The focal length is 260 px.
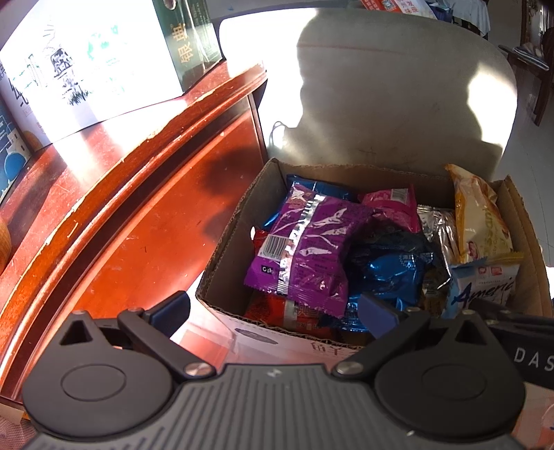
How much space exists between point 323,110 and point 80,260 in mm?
293

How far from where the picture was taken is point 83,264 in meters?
0.166

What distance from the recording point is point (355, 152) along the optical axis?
298 millimetres

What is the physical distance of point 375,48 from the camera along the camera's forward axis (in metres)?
0.188

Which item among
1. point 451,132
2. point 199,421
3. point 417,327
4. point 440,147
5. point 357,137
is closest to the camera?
point 199,421

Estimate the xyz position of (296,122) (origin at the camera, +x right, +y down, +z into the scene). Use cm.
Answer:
(3.0, -14.3, 31.1)

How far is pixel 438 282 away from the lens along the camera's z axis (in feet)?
0.641

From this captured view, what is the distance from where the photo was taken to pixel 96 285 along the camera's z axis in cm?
18.2

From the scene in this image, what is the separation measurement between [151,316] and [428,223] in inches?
9.77

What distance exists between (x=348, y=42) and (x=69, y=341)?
30.3 cm

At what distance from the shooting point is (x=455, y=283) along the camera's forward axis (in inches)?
5.91

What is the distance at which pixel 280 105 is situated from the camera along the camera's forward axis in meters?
0.302

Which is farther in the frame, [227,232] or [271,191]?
[271,191]

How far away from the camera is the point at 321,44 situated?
0.699 feet

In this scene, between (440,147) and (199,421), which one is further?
(440,147)

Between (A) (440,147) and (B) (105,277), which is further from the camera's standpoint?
(A) (440,147)

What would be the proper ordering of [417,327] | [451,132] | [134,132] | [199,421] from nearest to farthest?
[199,421] < [417,327] < [134,132] < [451,132]

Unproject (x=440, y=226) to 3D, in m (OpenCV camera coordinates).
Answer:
(0.163, -0.006, 0.214)

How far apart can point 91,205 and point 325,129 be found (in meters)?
0.266

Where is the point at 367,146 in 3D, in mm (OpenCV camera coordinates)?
(112, -104, 282)

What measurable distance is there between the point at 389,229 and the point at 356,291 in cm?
8.2

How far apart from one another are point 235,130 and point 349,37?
0.167m

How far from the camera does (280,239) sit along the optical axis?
0.715 feet
